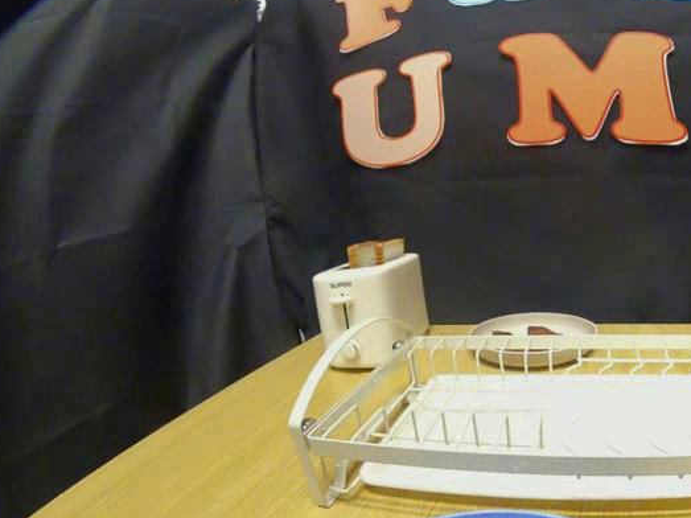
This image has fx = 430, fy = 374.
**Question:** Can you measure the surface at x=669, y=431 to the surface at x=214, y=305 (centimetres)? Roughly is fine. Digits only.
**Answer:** 93

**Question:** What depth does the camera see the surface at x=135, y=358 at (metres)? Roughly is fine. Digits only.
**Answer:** 0.86

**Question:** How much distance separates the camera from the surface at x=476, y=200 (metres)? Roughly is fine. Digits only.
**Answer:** 0.84

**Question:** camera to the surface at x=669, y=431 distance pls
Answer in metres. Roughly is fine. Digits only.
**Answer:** 0.28

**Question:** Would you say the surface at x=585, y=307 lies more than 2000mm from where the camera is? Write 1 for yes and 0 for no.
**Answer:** 0

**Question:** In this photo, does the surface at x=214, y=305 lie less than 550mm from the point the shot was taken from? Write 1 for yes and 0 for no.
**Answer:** 0

